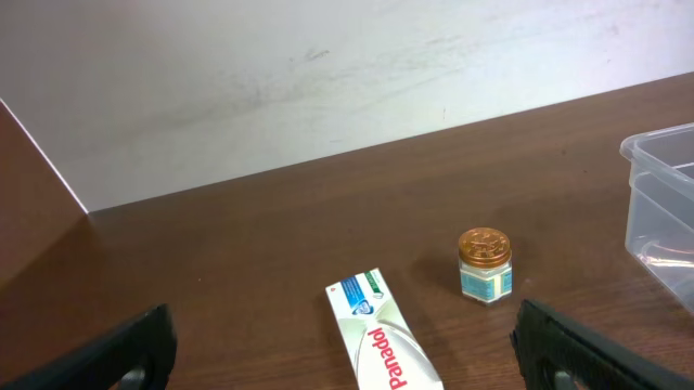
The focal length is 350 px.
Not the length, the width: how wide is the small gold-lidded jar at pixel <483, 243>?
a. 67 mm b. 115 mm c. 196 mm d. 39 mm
d.
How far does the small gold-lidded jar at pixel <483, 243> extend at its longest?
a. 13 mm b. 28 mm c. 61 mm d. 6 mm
c.
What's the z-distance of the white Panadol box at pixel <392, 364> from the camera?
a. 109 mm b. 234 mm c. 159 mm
b.
